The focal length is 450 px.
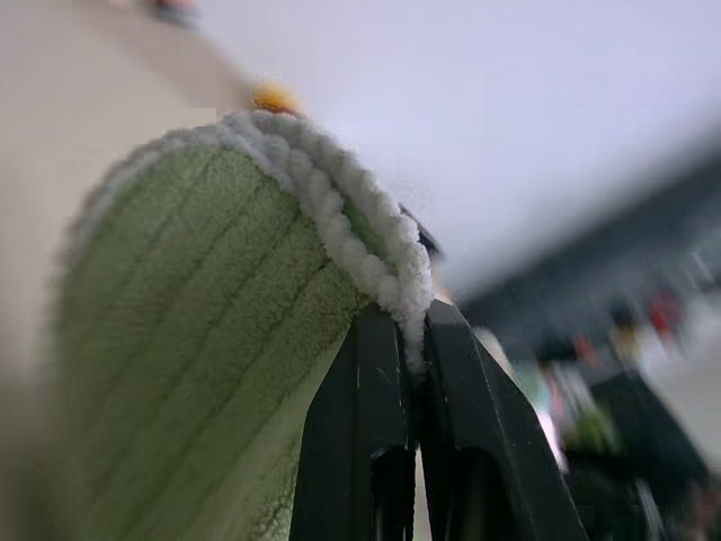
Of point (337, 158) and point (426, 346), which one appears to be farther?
point (337, 158)

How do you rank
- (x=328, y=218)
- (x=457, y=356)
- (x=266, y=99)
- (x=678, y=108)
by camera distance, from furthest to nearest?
(x=678, y=108) → (x=266, y=99) → (x=328, y=218) → (x=457, y=356)

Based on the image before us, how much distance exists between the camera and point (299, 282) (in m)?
0.104

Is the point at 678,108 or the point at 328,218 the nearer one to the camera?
the point at 328,218

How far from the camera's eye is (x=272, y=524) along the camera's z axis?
9.1 cm

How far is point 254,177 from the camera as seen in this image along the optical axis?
111 mm

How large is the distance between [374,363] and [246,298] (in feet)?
0.169

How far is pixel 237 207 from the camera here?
0.113m

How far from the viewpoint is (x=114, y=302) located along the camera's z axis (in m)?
0.123

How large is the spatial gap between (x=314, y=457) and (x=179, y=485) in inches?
2.82

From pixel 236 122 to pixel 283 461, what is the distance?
0.086m

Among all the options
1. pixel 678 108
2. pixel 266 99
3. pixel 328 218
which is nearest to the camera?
pixel 328 218

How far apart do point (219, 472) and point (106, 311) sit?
0.183 feet

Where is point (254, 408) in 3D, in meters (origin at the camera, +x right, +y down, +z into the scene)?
(-0.026, 0.031, 0.105)

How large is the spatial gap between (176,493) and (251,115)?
0.331 ft

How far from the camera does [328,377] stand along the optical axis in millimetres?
70

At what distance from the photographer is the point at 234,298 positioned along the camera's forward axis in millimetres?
111

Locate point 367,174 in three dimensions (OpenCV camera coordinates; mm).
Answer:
(1, -23, 97)

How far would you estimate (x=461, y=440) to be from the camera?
60 millimetres

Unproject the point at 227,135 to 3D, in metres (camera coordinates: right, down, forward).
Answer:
(-0.035, -0.037, 0.114)

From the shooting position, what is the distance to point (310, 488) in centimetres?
5.8

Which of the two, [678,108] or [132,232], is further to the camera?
[678,108]

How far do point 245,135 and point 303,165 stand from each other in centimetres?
2.0
